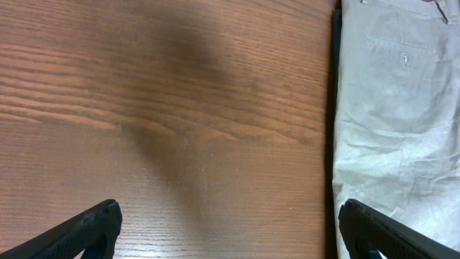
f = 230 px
What's the along-axis gap between the gripper tips and the cloth located at (397, 137)? No need to be exact. Tell me briefly. -> Close to 245 mm.
Where does the cloth located at (397, 137) sit laterally compared with the fingertips? No need to be exact. Answer in a sentence. -> My estimate is 256 mm to the right.
